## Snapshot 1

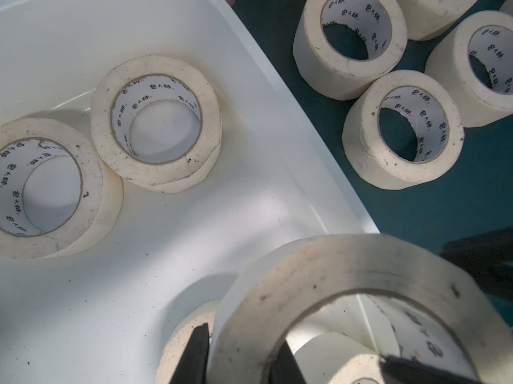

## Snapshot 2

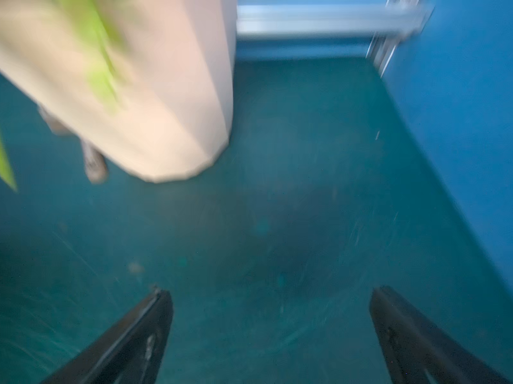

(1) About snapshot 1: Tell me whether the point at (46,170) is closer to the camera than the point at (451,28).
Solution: yes
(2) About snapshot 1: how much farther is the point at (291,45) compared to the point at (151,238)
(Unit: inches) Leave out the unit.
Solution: 2.2
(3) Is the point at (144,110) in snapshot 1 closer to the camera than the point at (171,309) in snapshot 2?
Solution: no
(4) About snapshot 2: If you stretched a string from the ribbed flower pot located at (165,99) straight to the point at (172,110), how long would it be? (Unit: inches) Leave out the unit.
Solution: 0.5
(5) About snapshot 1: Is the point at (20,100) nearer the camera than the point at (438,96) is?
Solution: yes
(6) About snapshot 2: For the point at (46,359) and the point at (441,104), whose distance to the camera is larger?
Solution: point at (441,104)
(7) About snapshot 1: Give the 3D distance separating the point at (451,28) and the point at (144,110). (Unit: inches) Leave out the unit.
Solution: 15.3
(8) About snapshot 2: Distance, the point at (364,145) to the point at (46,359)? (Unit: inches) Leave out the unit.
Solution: 16.1
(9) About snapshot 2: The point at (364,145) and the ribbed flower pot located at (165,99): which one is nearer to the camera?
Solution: ribbed flower pot located at (165,99)
